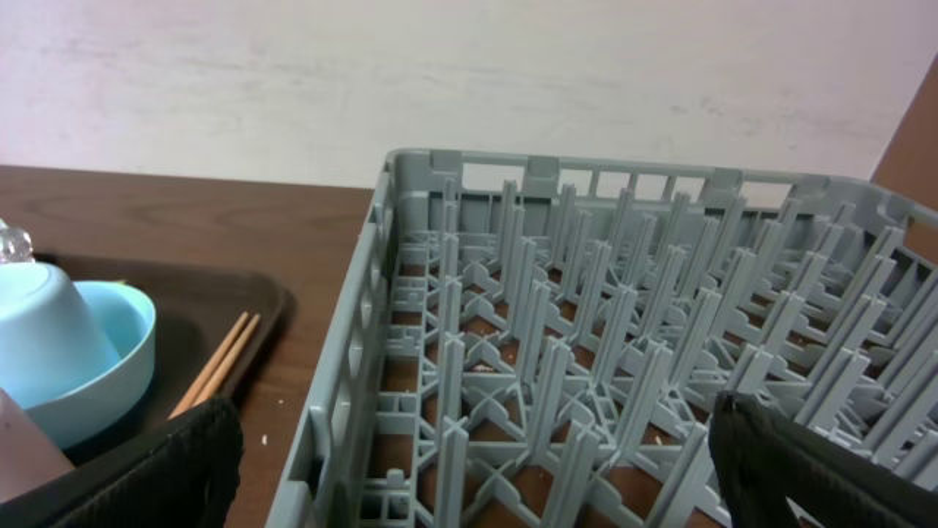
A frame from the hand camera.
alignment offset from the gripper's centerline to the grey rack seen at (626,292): 9.9 centimetres right / 6.8 centimetres down
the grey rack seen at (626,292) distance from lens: 29.5 centimetres
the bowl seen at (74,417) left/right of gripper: left
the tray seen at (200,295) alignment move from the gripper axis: 22.0 centimetres left / 11.6 centimetres down
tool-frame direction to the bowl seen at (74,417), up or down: down
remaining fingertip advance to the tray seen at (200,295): 27.1 centimetres
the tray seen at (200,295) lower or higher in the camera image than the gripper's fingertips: higher
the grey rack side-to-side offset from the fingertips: 9.9 centimetres right
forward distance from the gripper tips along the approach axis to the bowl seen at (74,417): 12.3 centimetres
